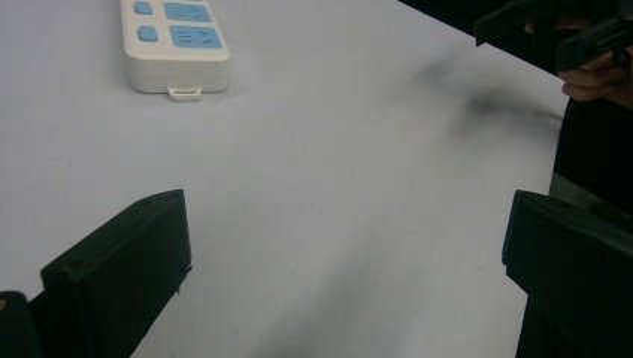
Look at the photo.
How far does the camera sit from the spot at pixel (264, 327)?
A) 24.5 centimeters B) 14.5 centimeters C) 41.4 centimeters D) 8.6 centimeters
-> B) 14.5 centimeters
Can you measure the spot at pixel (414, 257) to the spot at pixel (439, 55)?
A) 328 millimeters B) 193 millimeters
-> A) 328 millimeters
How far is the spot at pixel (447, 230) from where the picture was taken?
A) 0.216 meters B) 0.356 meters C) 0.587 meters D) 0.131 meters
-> A) 0.216 meters
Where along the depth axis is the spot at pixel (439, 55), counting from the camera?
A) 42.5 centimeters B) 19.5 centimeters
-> A) 42.5 centimeters
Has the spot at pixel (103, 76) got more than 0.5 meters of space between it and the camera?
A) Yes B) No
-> B) No
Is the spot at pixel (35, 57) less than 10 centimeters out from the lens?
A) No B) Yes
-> A) No
